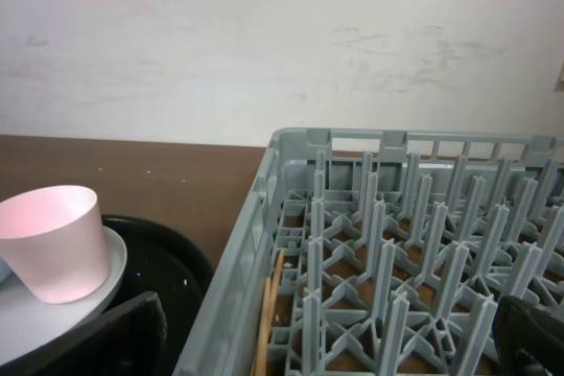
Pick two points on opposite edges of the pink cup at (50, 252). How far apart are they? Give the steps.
Actual span ~ 10.0 cm
Endpoints: (38, 189), (60, 302)
Apparent span = sqrt((60 - 38)**2 + (302 - 189)**2) = 115 px
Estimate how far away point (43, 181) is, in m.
0.503
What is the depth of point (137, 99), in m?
0.607
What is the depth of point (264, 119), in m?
0.609
